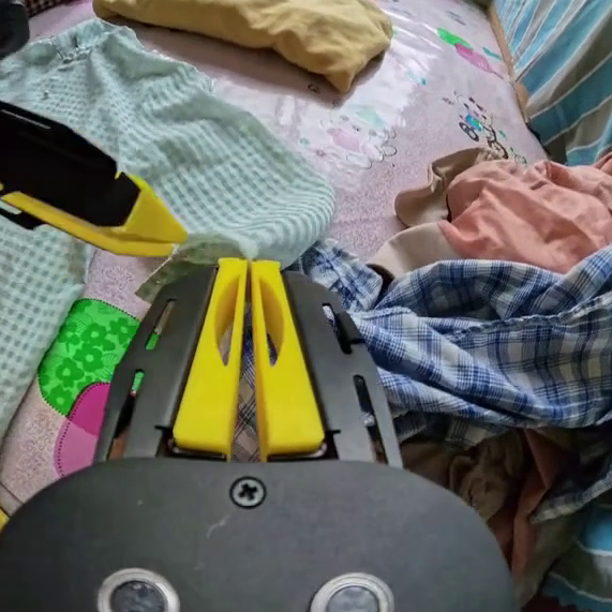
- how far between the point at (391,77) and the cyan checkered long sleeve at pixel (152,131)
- 0.56 meters
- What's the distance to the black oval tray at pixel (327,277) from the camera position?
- No black oval tray in view, so I can't say.
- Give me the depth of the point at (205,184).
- 0.36 meters
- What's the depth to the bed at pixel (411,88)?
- 0.58 meters
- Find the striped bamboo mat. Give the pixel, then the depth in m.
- The camera can't see the striped bamboo mat from here.
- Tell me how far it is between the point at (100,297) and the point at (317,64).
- 0.55 meters
